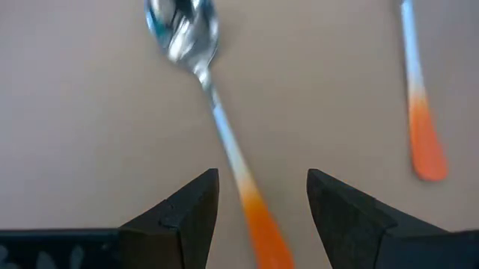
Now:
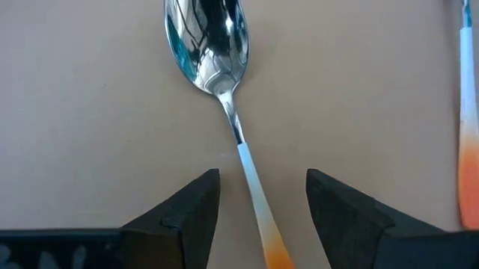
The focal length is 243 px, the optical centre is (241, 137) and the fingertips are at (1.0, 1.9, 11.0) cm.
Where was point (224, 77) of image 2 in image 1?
[197, 52]
